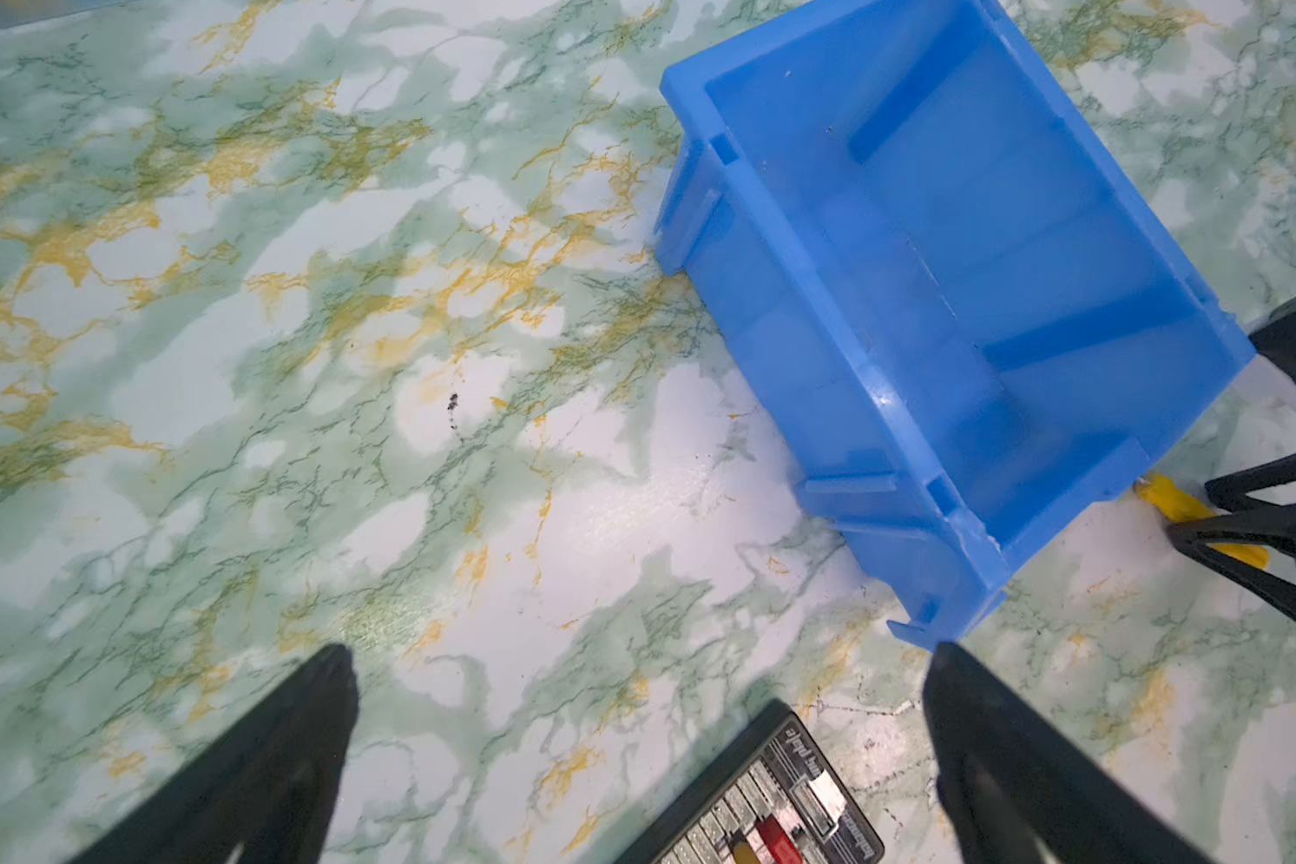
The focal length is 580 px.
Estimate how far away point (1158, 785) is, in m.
0.300
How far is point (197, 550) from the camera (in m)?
0.252
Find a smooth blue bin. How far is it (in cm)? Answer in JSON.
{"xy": [979, 334], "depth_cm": 32.8}
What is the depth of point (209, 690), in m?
0.242
